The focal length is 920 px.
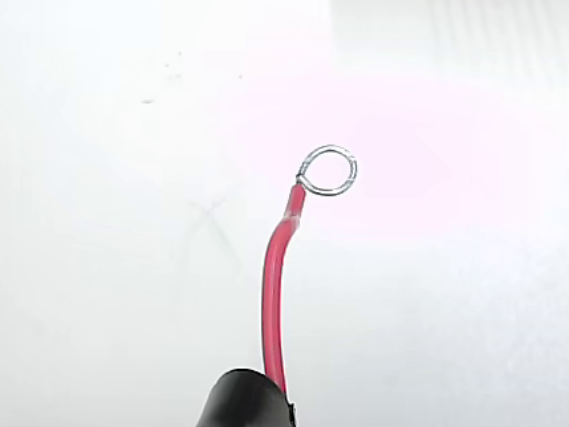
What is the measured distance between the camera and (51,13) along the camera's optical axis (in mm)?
293

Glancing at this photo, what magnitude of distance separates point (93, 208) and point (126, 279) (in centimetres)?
2.5

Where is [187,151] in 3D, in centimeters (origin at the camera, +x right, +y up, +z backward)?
(-2.8, 1.8, -26.5)

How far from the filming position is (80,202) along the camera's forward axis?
10.30 inches

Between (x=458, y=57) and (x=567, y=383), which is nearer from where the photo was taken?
(x=567, y=383)

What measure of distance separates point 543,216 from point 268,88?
3.50 inches

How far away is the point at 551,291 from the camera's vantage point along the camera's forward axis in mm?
237

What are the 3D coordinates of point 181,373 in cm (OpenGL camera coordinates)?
(-2.8, -4.2, -23.7)

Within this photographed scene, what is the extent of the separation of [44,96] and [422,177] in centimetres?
12.1

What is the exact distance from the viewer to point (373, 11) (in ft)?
0.920

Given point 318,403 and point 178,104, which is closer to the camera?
point 318,403

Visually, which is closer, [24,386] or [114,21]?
[24,386]

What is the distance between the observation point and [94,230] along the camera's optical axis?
0.844 ft

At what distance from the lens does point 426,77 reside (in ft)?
0.880

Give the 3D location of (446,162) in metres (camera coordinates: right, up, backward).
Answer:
(0.045, 0.014, -0.256)

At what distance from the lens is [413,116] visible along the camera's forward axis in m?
0.263

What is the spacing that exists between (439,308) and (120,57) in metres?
0.127

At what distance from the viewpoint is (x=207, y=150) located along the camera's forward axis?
0.264 metres

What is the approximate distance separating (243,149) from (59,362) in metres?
0.081

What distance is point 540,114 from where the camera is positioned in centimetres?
25.9

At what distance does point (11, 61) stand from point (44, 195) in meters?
0.054
